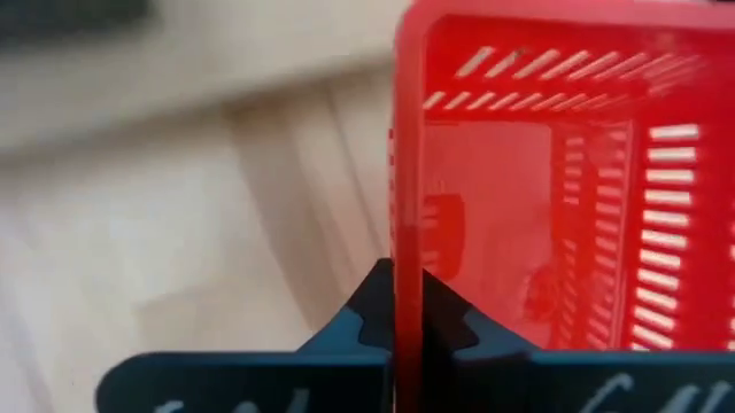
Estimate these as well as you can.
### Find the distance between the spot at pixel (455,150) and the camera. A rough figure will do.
16 cm

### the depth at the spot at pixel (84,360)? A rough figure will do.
17 cm

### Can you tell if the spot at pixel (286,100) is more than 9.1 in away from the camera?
no

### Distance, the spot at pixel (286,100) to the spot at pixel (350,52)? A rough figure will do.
4 cm

